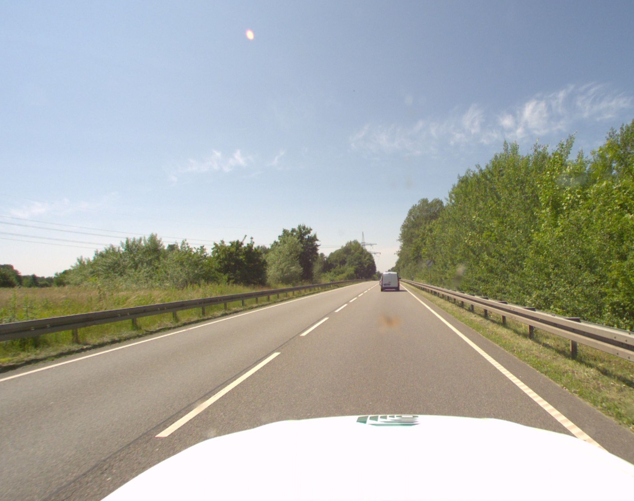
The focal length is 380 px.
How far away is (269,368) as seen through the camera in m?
6.36

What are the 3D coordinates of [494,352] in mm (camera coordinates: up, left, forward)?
(-1891, -3327, 6568)

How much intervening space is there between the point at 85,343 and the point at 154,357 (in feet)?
9.45

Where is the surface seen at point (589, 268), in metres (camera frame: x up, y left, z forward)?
(-0.43, -6.96, 8.64)

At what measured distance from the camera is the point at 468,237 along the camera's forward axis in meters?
22.3

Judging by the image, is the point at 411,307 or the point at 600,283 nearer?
the point at 600,283

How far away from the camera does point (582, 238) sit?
28.6ft

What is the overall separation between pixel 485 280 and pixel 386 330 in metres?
10.9

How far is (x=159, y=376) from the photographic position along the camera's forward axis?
20.5 ft

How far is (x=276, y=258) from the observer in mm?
43072

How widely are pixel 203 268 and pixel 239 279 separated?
4237 mm

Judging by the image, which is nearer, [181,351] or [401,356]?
[401,356]

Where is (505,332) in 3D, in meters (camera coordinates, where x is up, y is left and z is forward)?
(-1.93, -4.55, 8.45)

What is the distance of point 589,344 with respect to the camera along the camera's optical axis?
15.1ft

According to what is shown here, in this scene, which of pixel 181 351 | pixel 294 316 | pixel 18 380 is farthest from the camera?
pixel 294 316

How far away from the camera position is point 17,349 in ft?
33.7

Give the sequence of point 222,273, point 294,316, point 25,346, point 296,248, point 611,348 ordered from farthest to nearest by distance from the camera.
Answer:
point 296,248 > point 222,273 > point 294,316 > point 25,346 > point 611,348

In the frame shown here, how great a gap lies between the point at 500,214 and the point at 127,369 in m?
17.6

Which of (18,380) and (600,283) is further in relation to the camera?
(600,283)

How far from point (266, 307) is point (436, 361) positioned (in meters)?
13.3

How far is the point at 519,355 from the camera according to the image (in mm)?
6163

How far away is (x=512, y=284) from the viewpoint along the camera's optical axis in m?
13.0

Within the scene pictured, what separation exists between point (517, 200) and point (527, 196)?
0.49m
